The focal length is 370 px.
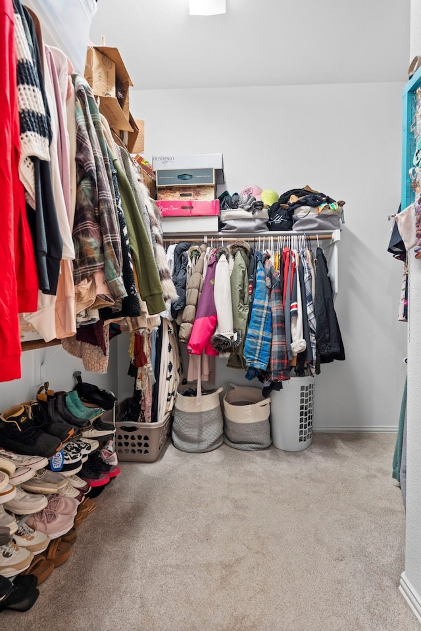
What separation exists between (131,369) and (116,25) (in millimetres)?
2134

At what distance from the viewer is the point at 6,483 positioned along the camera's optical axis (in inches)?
44.7

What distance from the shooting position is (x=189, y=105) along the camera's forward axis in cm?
295

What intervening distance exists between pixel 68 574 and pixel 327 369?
2229 millimetres

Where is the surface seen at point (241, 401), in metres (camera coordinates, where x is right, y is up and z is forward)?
(0.24, -0.67, 2.93)

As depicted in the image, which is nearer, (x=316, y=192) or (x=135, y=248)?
(x=135, y=248)

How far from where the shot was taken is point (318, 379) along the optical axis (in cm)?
298

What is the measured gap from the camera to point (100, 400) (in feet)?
6.90

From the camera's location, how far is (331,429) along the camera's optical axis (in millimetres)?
2973

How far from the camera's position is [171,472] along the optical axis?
7.41ft

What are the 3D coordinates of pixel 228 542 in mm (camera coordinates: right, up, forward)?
(78, -974, 1601)

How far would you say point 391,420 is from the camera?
117 inches

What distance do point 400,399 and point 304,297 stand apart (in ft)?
4.08

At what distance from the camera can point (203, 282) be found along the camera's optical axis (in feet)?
8.43

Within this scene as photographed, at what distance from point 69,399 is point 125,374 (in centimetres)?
124

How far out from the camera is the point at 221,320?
8.09 feet

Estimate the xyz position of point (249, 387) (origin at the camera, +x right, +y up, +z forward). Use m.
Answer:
(0.30, -0.56, 2.91)

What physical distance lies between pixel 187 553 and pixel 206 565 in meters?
0.11

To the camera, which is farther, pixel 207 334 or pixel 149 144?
pixel 149 144

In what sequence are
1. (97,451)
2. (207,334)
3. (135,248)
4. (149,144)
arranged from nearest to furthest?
(135,248) → (97,451) → (207,334) → (149,144)

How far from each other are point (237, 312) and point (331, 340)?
0.65m

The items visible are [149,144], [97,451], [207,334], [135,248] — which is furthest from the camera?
[149,144]

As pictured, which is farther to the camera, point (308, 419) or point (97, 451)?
point (308, 419)
